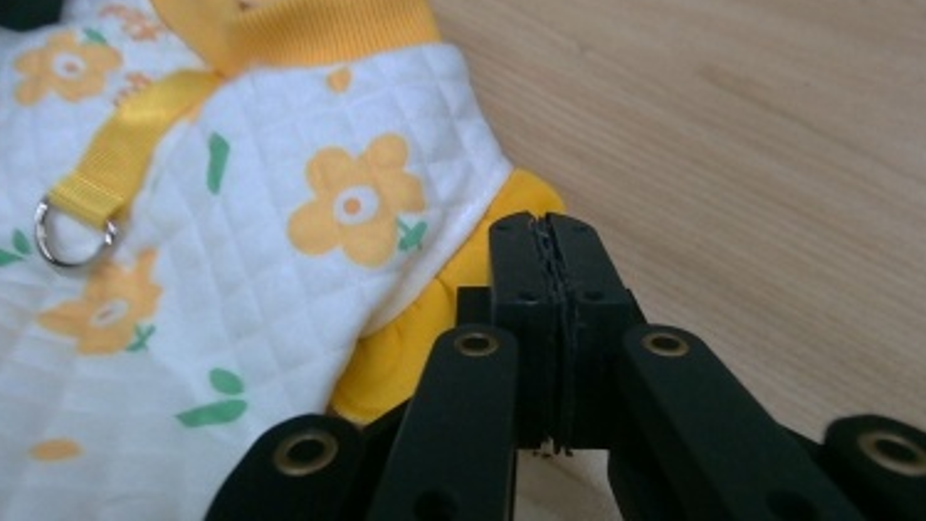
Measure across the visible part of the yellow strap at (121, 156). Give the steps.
True span ≈ 4.6 cm
Opposite edges: (76, 215), (187, 73)
Span in pixels = sqrt((187 - 76)^2 + (215 - 73)^2) = 180 px
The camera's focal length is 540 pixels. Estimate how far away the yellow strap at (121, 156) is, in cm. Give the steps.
Depth = focal length * true span / span in pixels = 540 * 4.6 / 180 = 13.8 cm
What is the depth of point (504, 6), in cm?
17.6
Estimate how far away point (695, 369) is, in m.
0.066
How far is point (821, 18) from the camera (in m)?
0.163
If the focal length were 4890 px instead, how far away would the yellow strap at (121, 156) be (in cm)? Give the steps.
Depth = focal length * true span / span in pixels = 4890 * 4.6 / 180 = 125.0 cm
